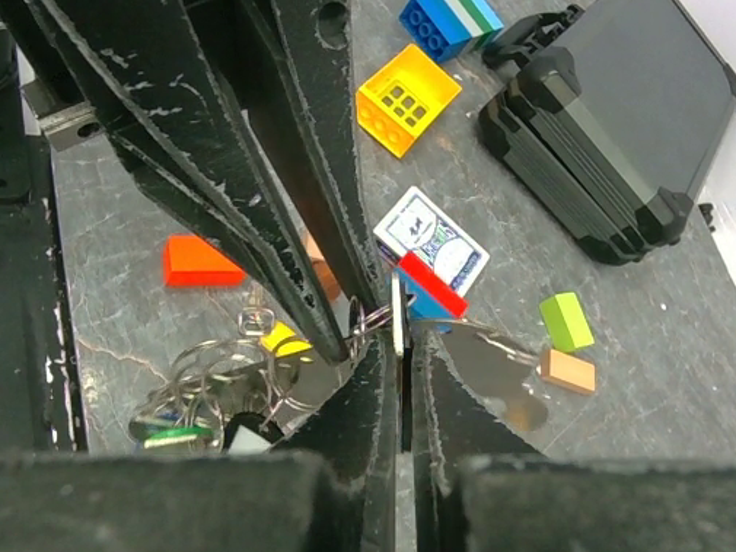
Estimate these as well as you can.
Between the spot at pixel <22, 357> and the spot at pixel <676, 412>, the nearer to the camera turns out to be the spot at pixel <22, 357>.
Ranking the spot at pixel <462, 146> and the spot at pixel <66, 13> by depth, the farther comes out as the spot at pixel <462, 146>.
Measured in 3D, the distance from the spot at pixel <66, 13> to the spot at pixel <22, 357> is 32 cm.
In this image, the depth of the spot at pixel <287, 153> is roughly 14 cm.
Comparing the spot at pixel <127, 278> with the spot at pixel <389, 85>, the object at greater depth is the spot at pixel <389, 85>.
